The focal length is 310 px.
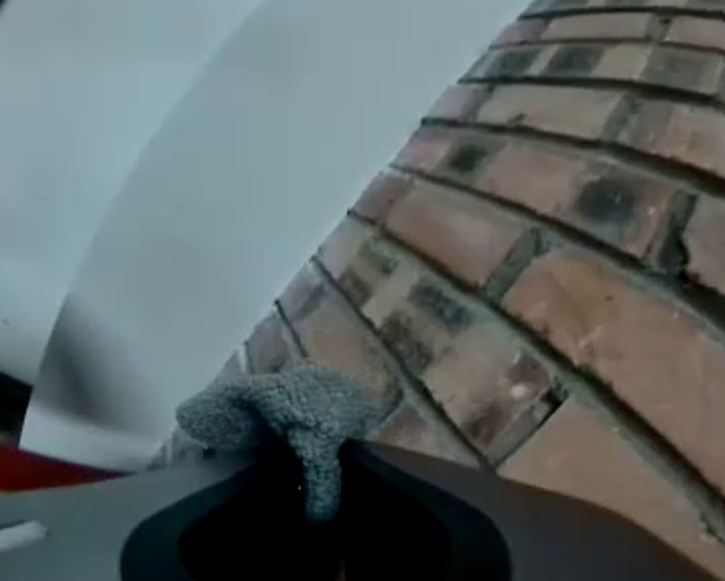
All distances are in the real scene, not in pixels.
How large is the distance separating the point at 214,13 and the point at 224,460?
43.4 centimetres

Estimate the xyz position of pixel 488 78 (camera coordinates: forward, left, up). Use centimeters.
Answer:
(25.1, -12.3, 19.9)

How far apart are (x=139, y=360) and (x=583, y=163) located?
1.451 ft

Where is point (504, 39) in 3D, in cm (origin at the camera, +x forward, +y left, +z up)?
(26.1, -15.6, 26.3)

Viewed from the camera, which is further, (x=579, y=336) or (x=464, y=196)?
(x=464, y=196)

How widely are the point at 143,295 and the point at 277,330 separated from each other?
15.2 cm

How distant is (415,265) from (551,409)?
0.407ft

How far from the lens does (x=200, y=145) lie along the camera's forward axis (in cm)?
25.4

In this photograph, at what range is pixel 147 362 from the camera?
0.301 meters

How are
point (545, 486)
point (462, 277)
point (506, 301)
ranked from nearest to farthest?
point (545, 486), point (506, 301), point (462, 277)

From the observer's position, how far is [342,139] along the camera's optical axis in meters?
0.280

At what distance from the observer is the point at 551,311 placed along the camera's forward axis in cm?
14.1

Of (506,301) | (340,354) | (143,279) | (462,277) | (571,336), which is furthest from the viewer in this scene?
(143,279)

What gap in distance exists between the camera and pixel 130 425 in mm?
320

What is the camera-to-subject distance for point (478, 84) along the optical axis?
0.844ft

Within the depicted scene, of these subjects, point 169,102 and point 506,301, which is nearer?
point 506,301

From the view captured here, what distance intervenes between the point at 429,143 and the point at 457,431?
0.780 ft

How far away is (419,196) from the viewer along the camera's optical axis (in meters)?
0.244

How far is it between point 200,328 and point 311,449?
267mm

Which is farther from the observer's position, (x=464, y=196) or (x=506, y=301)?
(x=464, y=196)

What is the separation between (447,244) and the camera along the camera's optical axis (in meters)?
0.203

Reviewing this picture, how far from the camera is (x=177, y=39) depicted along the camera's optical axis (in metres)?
0.259

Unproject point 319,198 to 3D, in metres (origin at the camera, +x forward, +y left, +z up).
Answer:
(0.293, 0.041, 0.091)
